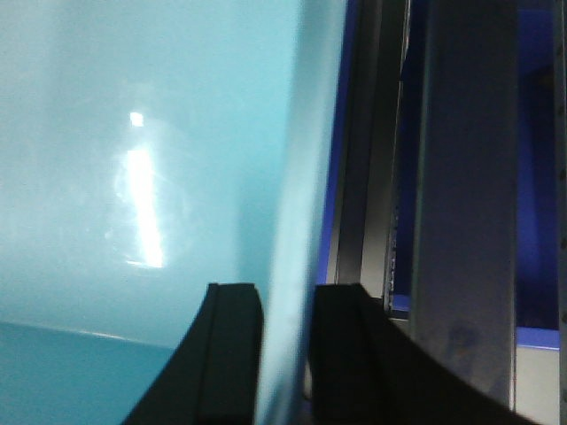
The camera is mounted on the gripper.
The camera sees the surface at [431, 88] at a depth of 21 centimetres.
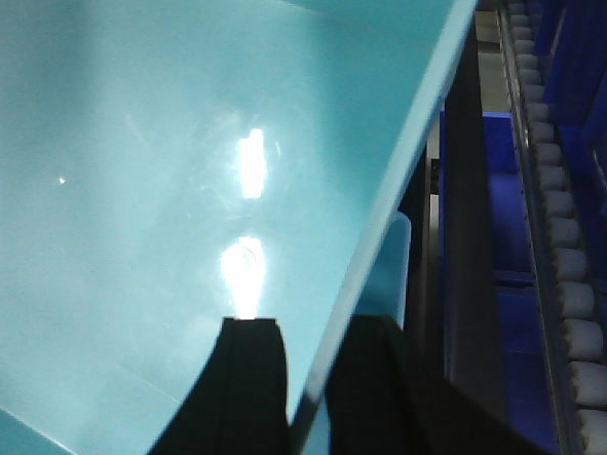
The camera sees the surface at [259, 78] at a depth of 20 centimetres.
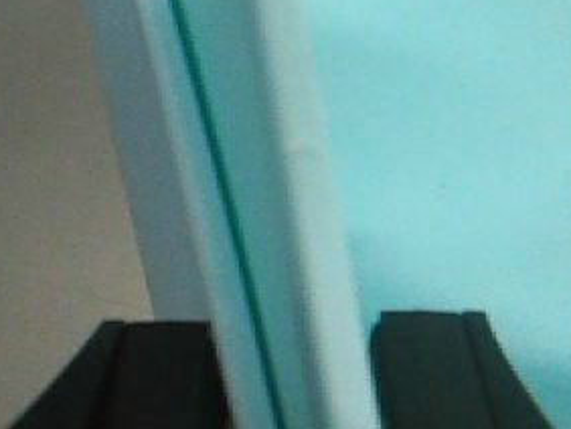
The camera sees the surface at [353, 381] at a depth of 8 centimetres.
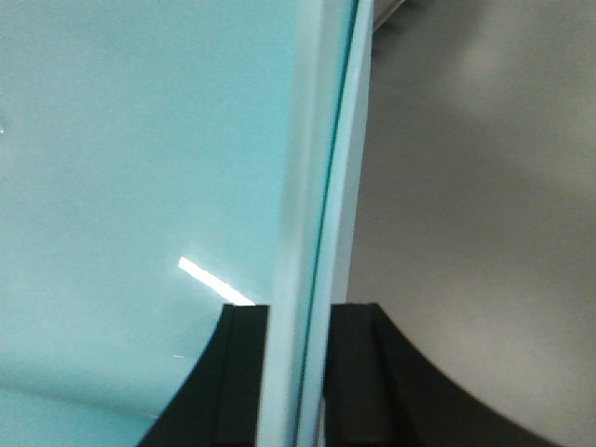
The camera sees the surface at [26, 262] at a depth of 21 centimetres.
